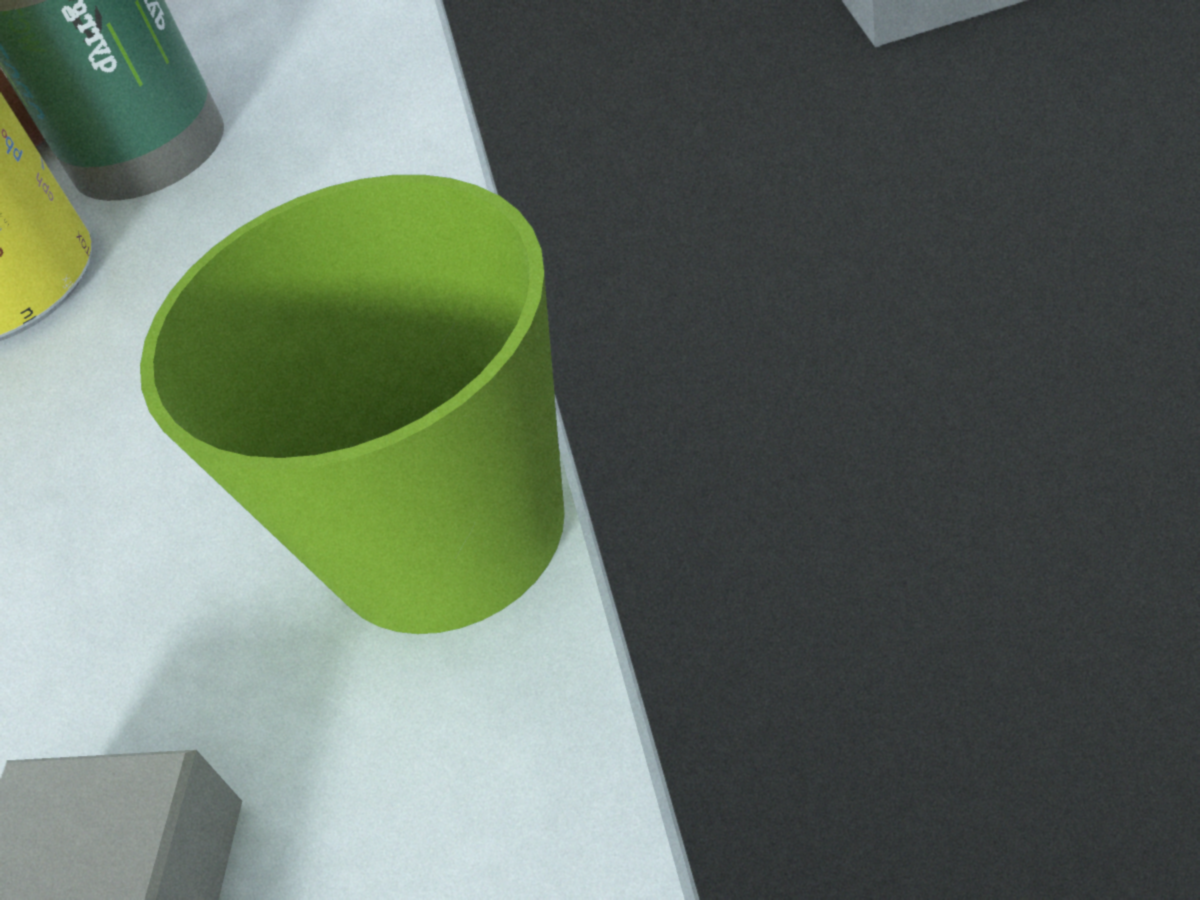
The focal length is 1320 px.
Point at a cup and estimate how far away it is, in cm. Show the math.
Position in the image: (361, 363)
Edge pixels: (241, 226), (562, 530)
Apparent span = √((562 - 241)² + (530 - 226)²) = 442 px
Actual span ≈ 10.4 cm
Distance = focal length · actual span / apparent span = 1320 · 10.4 / 442 = 31.1 cm
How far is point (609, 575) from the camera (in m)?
1.166
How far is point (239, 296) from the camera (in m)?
0.308
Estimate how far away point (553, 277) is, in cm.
144.4
